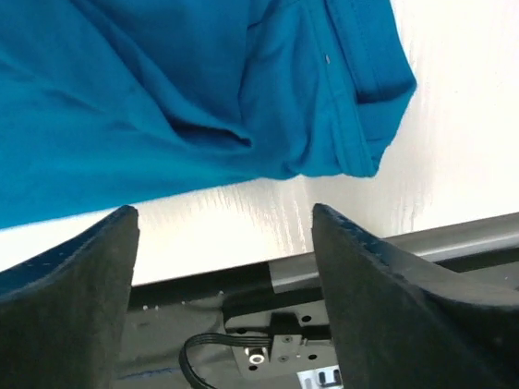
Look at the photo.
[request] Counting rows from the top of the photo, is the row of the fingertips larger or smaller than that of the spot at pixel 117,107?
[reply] larger
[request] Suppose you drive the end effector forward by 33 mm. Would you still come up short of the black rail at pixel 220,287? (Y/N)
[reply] N
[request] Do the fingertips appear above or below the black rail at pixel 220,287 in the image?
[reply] above
